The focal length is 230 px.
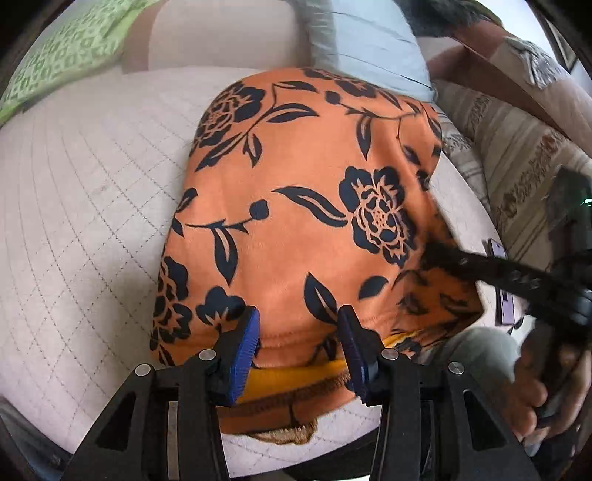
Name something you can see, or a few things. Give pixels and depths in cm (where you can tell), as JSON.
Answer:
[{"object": "green patterned cloth", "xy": [67, 48]}, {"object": "orange garment", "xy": [296, 185], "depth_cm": 11.3}, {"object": "phone", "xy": [498, 252]}, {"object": "light blue pillow", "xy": [363, 37]}, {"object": "striped throw", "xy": [518, 148]}, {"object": "pale quilted seat", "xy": [74, 222]}]

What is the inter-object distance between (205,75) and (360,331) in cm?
45.2

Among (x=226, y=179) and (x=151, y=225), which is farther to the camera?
(x=151, y=225)

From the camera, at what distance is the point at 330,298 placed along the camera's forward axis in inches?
4.47

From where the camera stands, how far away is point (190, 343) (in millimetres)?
103

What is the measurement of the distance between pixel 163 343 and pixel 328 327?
0.09 m

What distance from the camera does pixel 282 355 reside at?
10.7cm

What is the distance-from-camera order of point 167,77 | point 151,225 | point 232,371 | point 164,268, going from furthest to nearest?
1. point 167,77
2. point 151,225
3. point 164,268
4. point 232,371

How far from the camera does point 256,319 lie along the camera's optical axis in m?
0.10

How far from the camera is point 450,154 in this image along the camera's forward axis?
0.53 meters

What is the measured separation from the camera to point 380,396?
2.41 inches

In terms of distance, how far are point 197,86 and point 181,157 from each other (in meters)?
0.19

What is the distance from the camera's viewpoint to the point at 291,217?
111 millimetres

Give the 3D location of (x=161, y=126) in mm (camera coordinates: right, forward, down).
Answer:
(-163, 203, -149)

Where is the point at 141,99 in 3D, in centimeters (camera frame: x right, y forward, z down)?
(-23.6, 22.0, -23.0)

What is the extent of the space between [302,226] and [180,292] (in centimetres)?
7.0

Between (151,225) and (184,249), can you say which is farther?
(151,225)

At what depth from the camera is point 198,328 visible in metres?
0.10
